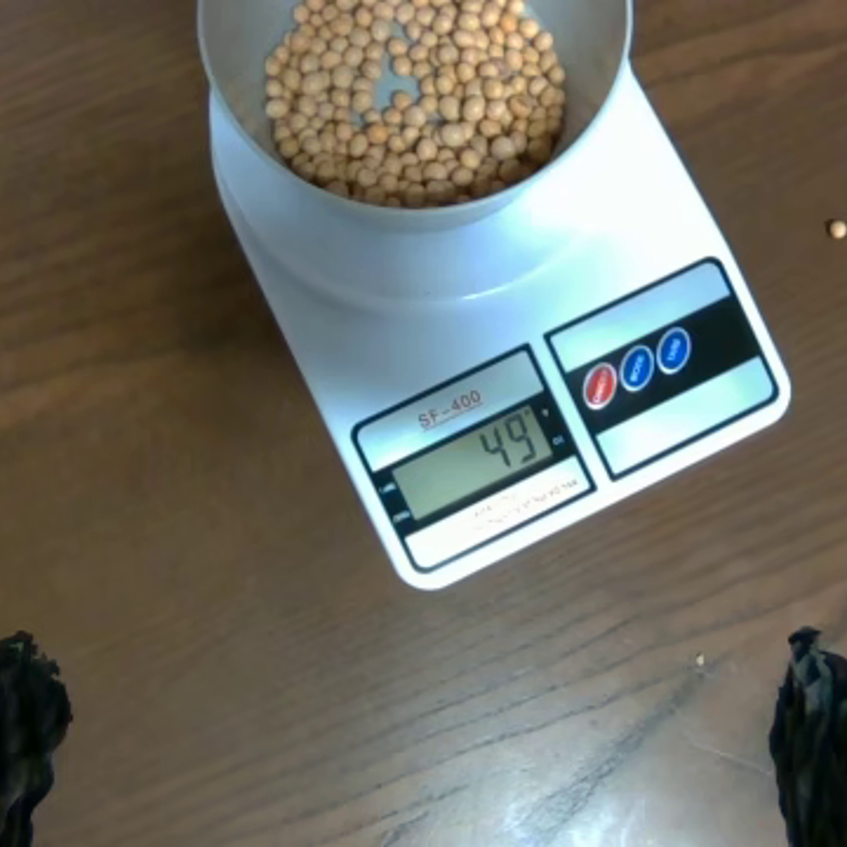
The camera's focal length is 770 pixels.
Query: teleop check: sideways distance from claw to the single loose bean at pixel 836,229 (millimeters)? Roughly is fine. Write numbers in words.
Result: Right: one hundred fifty-five millimetres.
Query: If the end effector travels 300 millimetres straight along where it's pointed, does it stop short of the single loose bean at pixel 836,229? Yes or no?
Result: No.
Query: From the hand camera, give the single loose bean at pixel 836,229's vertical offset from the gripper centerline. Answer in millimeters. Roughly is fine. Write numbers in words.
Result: Up: twelve millimetres.
